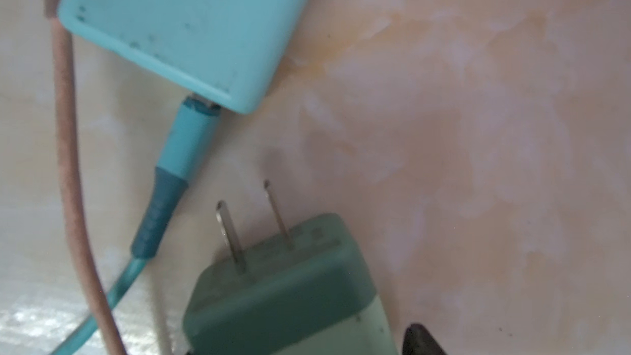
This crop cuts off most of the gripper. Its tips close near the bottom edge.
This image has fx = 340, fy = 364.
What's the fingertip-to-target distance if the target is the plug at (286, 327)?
Roughly 2.6 centimetres.
